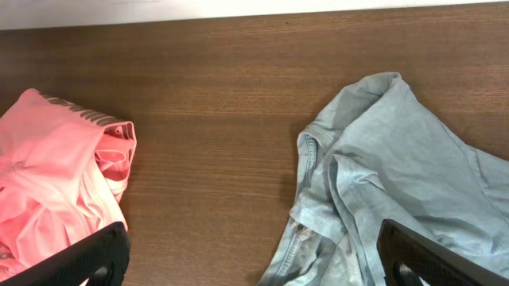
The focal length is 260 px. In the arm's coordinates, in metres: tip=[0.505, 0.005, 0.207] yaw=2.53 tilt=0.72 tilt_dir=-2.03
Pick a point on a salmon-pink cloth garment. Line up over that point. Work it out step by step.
Salmon-pink cloth garment: at (67, 145)
Going straight down, the gripper lands at: (277, 218)
Gap right in the image ≈ -0.231 m
Gap up in the image ≈ 0.076 m
Image right, in the arm's axes = (cos(yaw), sin(yaw)) = (cos(2.53), sin(2.53)) = (-0.819, 0.574)
Image up, in the arm's axes = (-sin(yaw), cos(yaw)) = (-0.574, -0.819)
Move = gap right · image right + gap up · image up = -0.231 · (-0.819, 0.574) + 0.076 · (-0.574, -0.819) = (0.146, -0.195) m
Target = tip + move = (0.505, 0.005) + (0.146, -0.195) = (0.651, -0.190) m
Distance to move = √(0.146² + (-0.195)²) = 0.244 m
Lined up before moving (within 0.02 m)? 0.244 ≥ 0.02, so no
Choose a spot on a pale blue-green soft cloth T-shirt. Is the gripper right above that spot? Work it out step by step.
Pale blue-green soft cloth T-shirt: at (390, 168)
Going straight down, the gripper lands at: (277, 218)
Gap right in the image ≈ 0.125 m
Gap up in the image ≈ 0.056 m
Image right, in the arm's axes = (cos(yaw), sin(yaw)) = (cos(2.53), sin(2.53)) = (-0.819, 0.574)
Image up, in the arm's axes = (-sin(yaw), cos(yaw)) = (-0.574, -0.819)
Move = gap right · image right + gap up · image up = 0.125 · (-0.819, 0.574) + 0.056 · (-0.574, -0.819) = (-0.135, 0.026) m
Target = tip + move = (0.505, 0.005) + (-0.135, 0.026) = (0.370, 0.031) m
Distance to move = √((-0.135)² + 0.026²) = 0.137 m
Lined up (within 0.02 m)? 0.137 ≥ 0.02, so no
